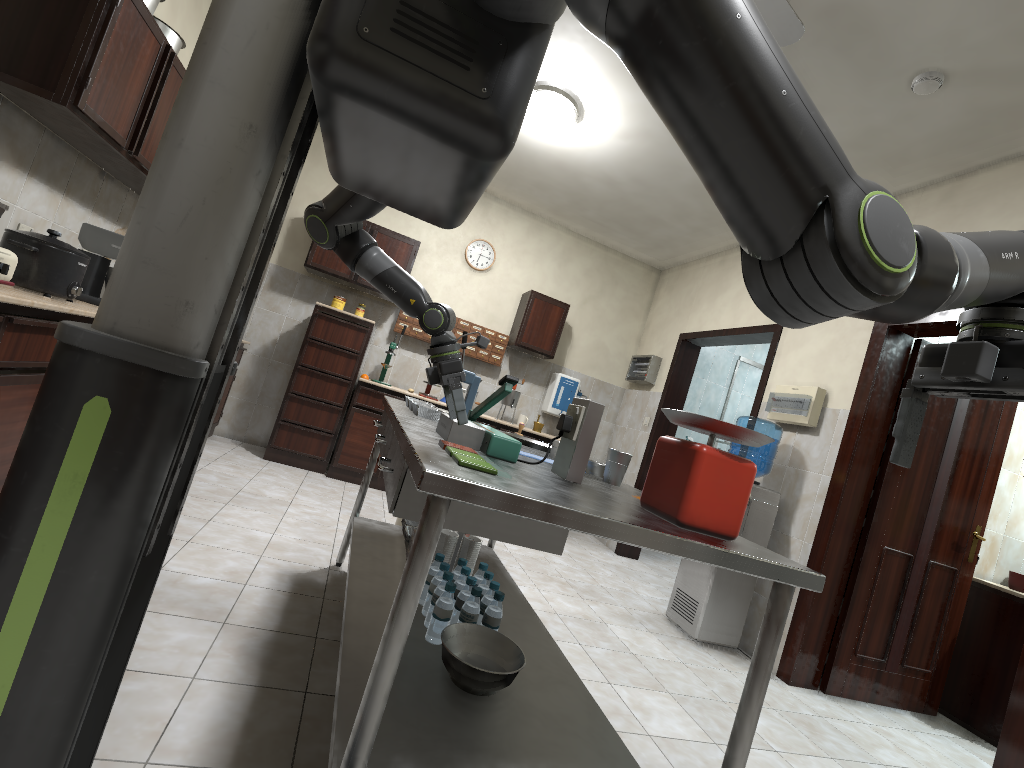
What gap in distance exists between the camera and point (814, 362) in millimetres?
3149

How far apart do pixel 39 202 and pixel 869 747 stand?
4425 millimetres

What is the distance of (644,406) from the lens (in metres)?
4.832

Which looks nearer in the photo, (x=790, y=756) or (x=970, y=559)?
(x=790, y=756)

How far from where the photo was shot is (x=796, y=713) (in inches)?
92.02

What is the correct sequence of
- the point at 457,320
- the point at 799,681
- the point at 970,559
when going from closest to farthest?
the point at 799,681, the point at 970,559, the point at 457,320

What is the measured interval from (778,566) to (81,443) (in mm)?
1019

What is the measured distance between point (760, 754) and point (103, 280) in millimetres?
3492

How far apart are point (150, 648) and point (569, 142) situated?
3.547 m

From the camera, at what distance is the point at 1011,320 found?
0.460 metres

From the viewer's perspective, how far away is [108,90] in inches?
73.60

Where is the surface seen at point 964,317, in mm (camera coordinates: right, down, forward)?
(453, -67, 493)

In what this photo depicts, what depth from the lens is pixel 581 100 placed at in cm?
301.8

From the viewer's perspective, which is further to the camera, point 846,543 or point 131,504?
point 846,543

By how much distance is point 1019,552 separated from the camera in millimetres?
3223

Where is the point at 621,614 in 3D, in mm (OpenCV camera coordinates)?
(654, 1376, 2939)

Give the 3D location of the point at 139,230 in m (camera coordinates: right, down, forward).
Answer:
(-0.322, -0.133, 0.425)

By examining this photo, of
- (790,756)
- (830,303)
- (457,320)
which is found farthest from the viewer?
(457,320)

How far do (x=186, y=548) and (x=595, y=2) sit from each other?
2.429 meters

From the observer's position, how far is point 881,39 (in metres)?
2.053

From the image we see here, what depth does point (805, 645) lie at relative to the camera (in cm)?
267.5

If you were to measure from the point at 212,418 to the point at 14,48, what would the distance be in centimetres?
213.5

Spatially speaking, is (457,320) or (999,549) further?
(457,320)
